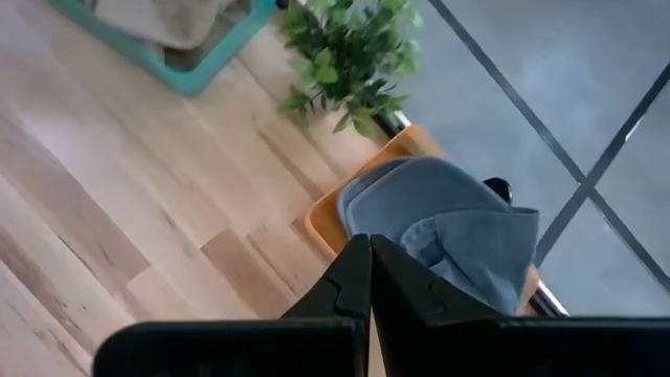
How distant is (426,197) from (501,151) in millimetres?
1458

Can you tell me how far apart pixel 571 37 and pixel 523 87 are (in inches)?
23.28

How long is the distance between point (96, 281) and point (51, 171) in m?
0.121

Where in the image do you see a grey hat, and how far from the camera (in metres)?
(450, 226), 0.395 metres

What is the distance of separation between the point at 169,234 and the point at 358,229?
0.669ft

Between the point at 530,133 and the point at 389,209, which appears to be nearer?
the point at 389,209

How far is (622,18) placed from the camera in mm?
2222

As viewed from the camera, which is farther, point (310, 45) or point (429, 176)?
point (429, 176)

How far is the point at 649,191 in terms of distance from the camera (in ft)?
6.330

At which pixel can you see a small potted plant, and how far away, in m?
[345, 52], 0.354 m

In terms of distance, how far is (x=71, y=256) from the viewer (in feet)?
1.083

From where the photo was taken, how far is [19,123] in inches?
13.45

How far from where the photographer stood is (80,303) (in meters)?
0.324

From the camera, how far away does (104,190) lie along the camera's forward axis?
352 millimetres

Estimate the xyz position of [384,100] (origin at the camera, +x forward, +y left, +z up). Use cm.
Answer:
(36.9, -4.7, 9.7)

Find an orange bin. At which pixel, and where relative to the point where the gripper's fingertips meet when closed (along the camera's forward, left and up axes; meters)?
(334,222), offset (0.282, 0.019, -0.019)

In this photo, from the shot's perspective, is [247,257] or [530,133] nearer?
[247,257]

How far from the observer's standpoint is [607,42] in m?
2.124

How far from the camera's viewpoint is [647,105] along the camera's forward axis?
2117 mm

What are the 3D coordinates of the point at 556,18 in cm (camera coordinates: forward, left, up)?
(203.5, -129.8, 103.4)
